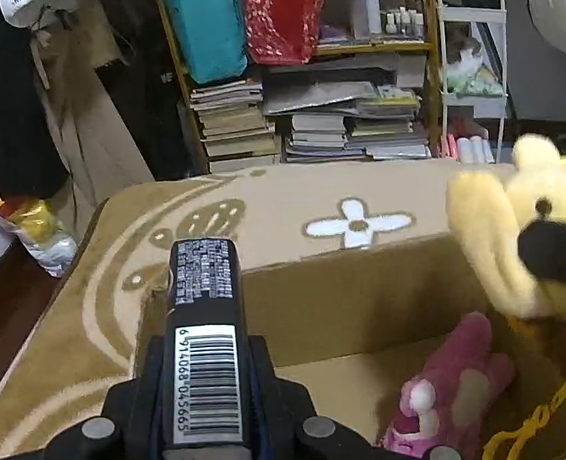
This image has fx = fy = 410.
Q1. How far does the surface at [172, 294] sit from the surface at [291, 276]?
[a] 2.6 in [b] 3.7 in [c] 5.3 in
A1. [c]

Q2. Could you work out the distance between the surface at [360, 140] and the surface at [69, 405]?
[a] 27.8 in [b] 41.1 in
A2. [b]

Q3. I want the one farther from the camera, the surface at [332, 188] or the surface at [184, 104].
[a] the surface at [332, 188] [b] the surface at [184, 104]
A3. [b]

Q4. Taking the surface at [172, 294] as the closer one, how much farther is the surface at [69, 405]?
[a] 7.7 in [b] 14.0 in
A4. [a]

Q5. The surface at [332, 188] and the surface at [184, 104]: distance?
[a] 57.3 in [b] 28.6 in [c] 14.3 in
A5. [b]

